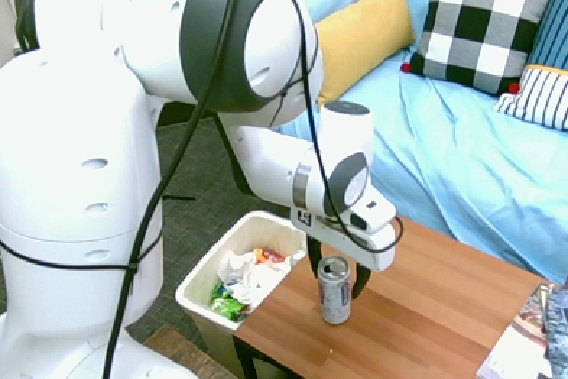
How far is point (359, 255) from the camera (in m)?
0.93
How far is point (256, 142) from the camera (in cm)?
75.7
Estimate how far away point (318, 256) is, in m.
1.02
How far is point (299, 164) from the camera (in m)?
0.77
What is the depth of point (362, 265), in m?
0.95
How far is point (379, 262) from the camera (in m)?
0.90
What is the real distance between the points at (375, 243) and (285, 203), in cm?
16.3
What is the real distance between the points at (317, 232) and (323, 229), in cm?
1.8
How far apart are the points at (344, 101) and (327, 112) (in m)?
0.04
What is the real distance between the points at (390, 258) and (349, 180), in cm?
20.0
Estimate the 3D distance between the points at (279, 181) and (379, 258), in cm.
21.5
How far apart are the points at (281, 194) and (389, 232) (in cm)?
19.7
